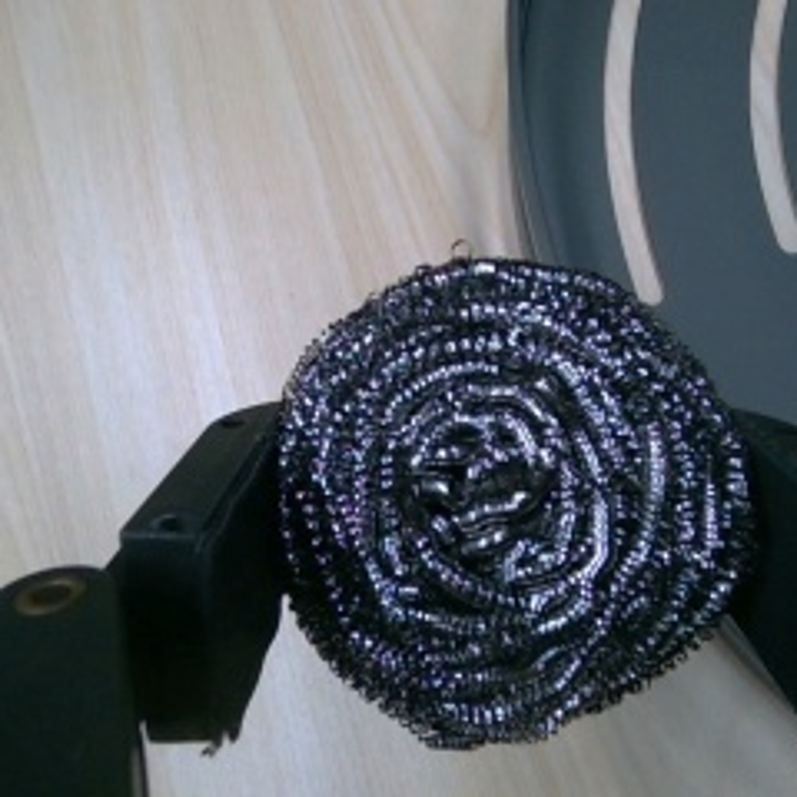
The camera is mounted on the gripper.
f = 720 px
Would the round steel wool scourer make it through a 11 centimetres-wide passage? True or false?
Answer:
true
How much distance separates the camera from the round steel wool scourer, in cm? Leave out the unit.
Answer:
6.8
